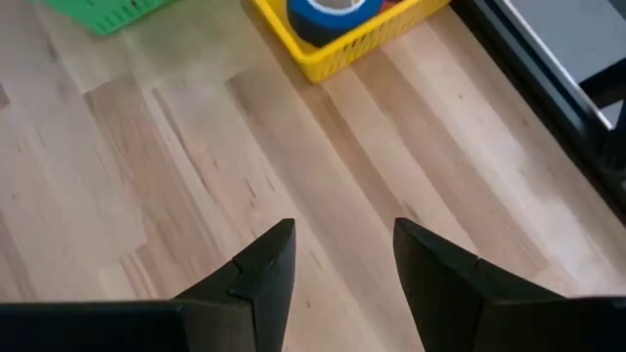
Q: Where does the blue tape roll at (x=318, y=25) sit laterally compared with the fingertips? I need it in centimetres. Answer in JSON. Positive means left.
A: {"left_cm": 1.2}
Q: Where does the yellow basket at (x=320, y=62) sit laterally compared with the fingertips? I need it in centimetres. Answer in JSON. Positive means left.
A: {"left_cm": 1.1}
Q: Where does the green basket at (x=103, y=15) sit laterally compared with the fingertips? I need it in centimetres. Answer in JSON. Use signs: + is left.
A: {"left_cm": 15.8}
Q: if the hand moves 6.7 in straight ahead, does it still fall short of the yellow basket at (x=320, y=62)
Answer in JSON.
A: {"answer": false}
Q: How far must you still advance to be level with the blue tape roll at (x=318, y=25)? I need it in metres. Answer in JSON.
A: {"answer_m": 0.107}
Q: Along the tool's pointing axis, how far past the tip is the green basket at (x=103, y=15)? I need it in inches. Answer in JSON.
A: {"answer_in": 5.6}
